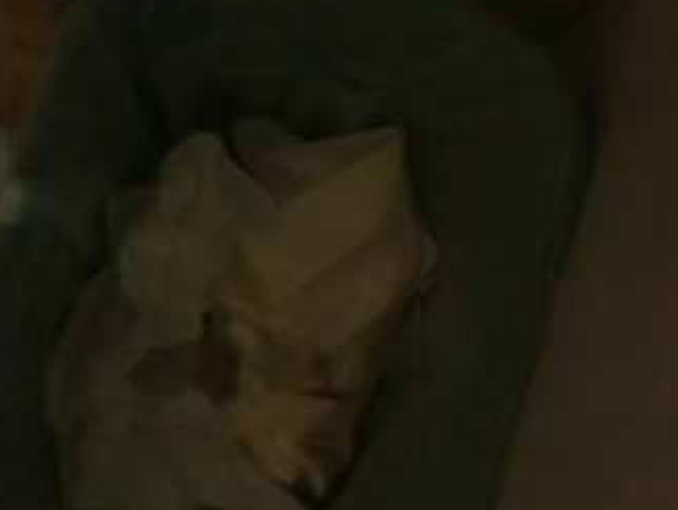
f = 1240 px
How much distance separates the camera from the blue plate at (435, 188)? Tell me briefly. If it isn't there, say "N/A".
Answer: N/A
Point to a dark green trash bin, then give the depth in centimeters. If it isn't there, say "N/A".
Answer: (504, 186), 68.6 cm
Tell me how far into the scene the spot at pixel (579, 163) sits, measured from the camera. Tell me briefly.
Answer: The camera sees the spot at pixel (579, 163) at a depth of 63.1 cm.
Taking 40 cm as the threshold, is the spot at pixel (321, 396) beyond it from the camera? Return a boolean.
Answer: true
